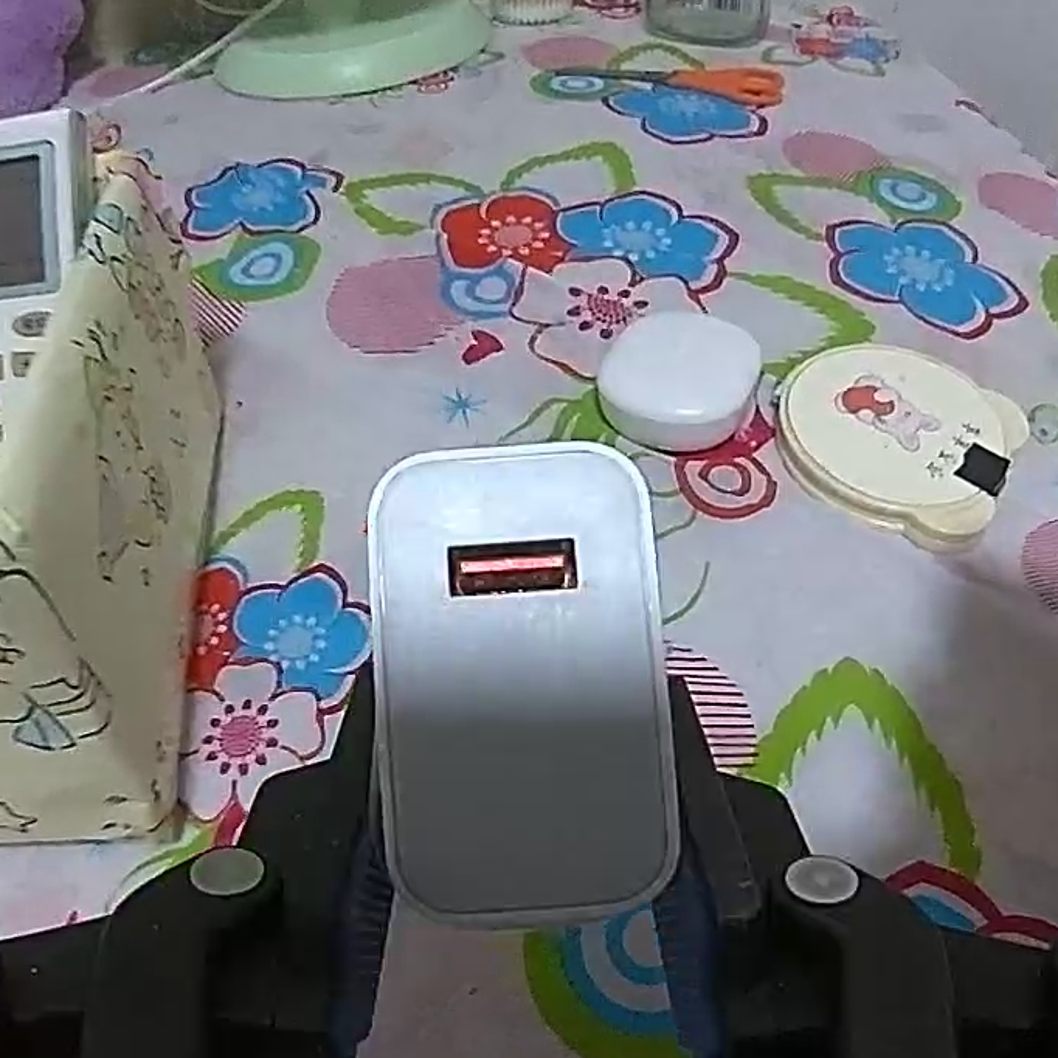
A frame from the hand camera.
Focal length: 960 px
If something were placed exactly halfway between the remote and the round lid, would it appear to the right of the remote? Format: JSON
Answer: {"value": "yes"}
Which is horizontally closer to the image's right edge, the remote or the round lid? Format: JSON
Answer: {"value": "the round lid"}
